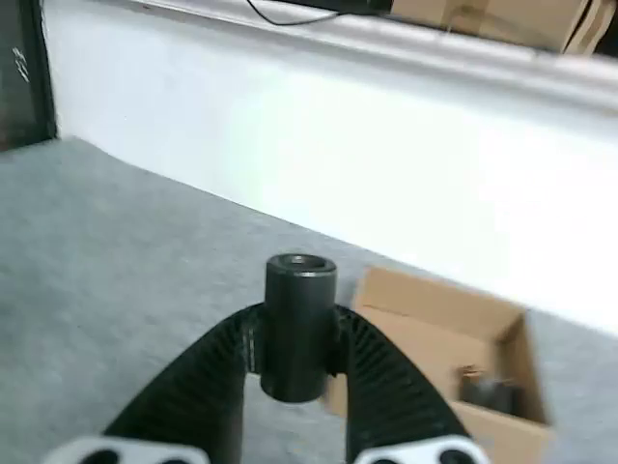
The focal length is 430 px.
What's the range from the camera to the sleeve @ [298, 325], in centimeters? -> 11.6 centimeters
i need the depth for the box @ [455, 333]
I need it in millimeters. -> 446 millimeters
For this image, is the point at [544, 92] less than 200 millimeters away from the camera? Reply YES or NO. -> NO
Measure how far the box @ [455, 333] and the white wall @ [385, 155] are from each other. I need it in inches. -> 8.5 inches
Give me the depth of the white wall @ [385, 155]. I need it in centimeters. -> 51.5 centimeters
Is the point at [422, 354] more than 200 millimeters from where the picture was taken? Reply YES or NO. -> YES
